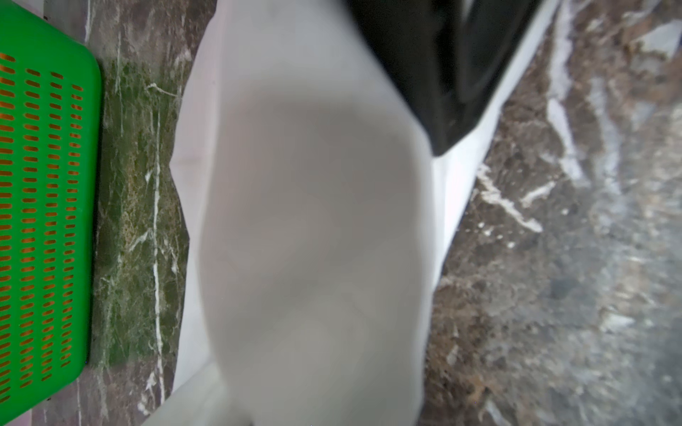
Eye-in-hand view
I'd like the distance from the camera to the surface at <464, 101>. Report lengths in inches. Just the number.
2.8

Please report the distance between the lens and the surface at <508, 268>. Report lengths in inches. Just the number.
3.2

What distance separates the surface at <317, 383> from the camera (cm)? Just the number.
10.7

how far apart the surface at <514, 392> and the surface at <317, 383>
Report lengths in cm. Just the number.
7.5

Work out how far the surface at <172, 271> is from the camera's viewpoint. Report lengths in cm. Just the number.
16.6

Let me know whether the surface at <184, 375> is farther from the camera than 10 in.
no

